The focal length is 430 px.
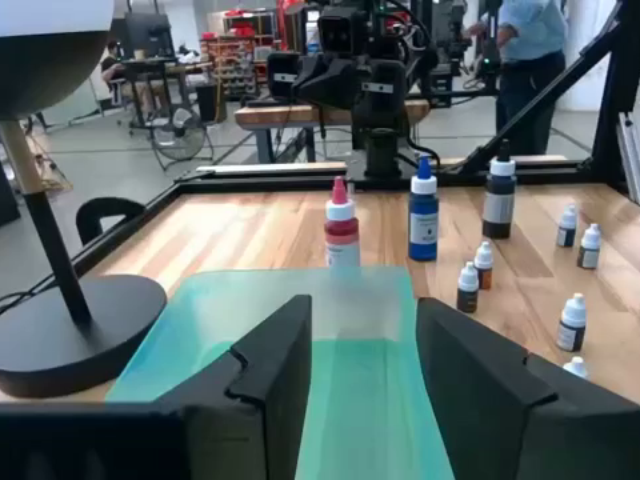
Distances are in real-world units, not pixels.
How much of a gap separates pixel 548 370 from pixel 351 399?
265 millimetres

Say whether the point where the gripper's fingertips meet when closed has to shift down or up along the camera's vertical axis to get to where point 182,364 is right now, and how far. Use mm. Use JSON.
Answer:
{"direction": "down", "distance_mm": 79}

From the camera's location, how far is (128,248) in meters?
0.603

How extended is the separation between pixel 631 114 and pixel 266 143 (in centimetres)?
142.8

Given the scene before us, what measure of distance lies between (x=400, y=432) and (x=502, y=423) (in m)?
0.243

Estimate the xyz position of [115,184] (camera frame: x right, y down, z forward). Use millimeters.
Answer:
(-1795, -485, 3834)

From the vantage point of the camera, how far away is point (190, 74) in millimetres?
4865

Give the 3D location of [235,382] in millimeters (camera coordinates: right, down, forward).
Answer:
(-13, 21, 65)

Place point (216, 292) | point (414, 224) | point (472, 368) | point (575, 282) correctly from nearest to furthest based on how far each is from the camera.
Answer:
point (472, 368)
point (216, 292)
point (575, 282)
point (414, 224)

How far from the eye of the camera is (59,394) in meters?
0.343

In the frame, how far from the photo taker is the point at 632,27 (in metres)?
0.601

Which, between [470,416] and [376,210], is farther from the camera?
[376,210]

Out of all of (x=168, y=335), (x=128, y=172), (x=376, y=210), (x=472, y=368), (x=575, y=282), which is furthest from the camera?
(x=128, y=172)

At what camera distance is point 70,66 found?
293 mm

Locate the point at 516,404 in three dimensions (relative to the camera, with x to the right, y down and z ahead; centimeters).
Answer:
(2.9, 2.4, 6.1)

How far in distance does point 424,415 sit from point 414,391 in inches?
0.87

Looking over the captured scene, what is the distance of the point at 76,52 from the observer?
0.955ft

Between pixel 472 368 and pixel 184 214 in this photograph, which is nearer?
pixel 472 368

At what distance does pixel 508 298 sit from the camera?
0.416 m

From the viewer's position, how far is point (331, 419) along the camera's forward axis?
0.982ft

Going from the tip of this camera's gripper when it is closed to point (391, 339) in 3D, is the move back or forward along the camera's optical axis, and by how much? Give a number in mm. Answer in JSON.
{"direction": "forward", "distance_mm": 266}

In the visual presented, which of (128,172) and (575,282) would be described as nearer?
(575,282)

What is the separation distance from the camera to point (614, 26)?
1.994 feet

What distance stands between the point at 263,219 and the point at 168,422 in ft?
2.090

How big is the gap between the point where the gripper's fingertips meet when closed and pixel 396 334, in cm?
28.7

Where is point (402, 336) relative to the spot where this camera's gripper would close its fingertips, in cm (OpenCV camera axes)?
(5.9, 6.5, 26.8)

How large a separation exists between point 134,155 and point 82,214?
14.903ft
